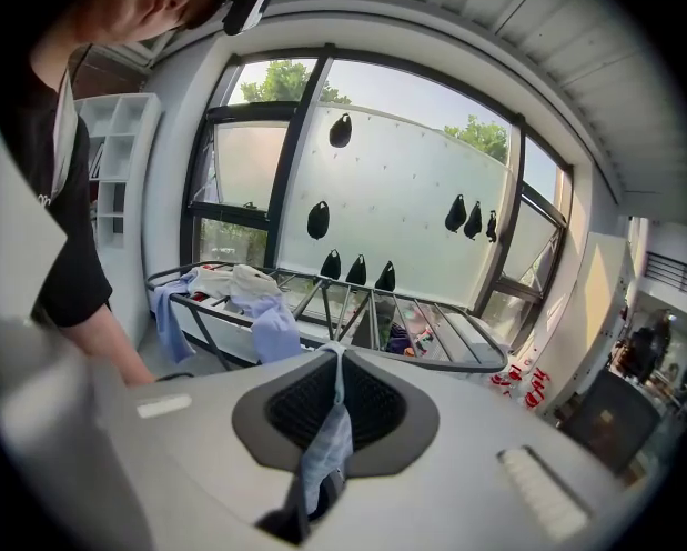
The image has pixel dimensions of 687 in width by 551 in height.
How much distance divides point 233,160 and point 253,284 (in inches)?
51.44

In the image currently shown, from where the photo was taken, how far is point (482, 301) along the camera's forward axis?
111.2cm

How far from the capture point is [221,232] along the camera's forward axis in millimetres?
1250

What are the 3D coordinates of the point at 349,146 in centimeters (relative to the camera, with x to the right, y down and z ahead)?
(3.7, -86.5, 95.5)

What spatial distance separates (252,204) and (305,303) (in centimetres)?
113.8

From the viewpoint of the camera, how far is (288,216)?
43.83 inches

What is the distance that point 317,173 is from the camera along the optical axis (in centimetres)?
102.5

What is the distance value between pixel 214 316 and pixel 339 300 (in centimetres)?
95.1

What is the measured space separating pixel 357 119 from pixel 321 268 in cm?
109.1

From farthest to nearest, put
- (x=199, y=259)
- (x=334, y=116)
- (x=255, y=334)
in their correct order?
(x=199, y=259), (x=334, y=116), (x=255, y=334)

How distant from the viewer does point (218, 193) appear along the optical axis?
4.117 feet

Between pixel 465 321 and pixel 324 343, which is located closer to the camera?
pixel 324 343

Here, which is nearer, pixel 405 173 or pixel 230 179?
pixel 405 173

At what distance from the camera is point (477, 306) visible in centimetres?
113.9

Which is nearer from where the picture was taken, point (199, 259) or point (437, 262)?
point (437, 262)

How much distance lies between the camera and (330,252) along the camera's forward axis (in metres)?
1.174

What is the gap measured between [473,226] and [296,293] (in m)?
1.444

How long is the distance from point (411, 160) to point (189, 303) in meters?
1.373

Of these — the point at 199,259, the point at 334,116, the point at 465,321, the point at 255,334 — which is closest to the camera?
the point at 255,334

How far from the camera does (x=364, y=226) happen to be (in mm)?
1108

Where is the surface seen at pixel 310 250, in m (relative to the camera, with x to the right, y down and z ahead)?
(-0.238, -0.179, 1.180)

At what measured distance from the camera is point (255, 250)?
123.1 centimetres

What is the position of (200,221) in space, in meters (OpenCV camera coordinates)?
(-1.327, -0.490, 1.236)
